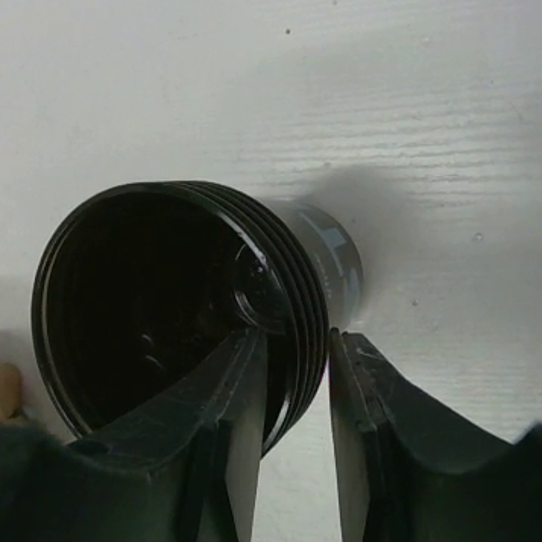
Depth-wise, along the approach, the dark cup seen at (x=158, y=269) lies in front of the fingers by 1.5 inches.
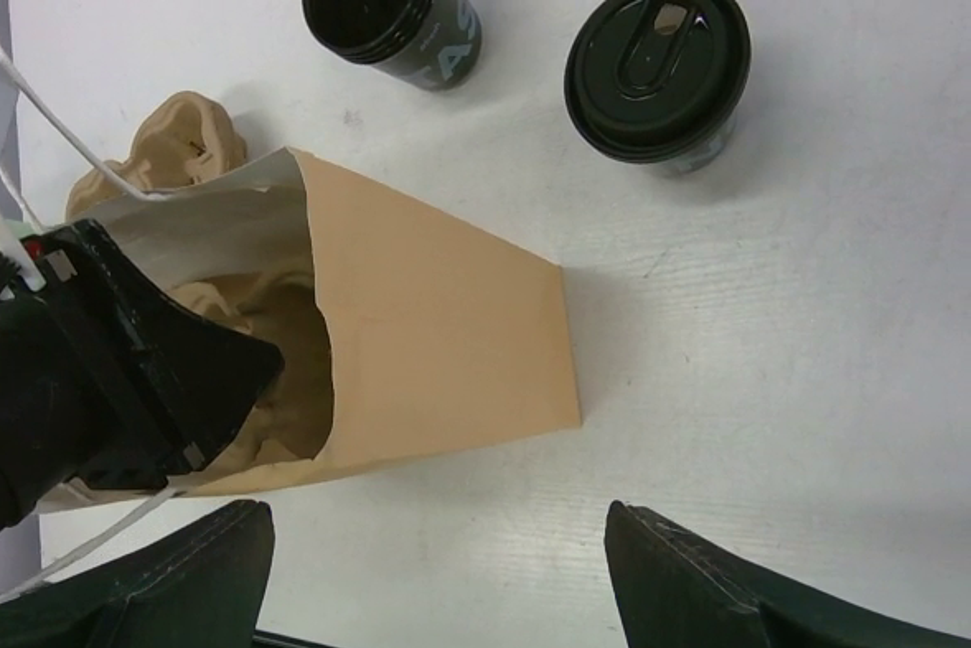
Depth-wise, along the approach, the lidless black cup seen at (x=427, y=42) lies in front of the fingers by 13.5 inches.
